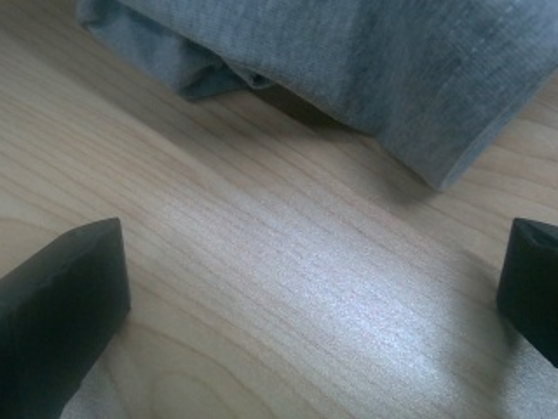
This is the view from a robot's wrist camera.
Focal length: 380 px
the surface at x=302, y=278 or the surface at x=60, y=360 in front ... The surface at x=60, y=360
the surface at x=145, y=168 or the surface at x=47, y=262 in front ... The surface at x=47, y=262
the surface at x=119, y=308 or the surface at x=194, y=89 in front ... The surface at x=119, y=308
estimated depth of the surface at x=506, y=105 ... 76 millimeters
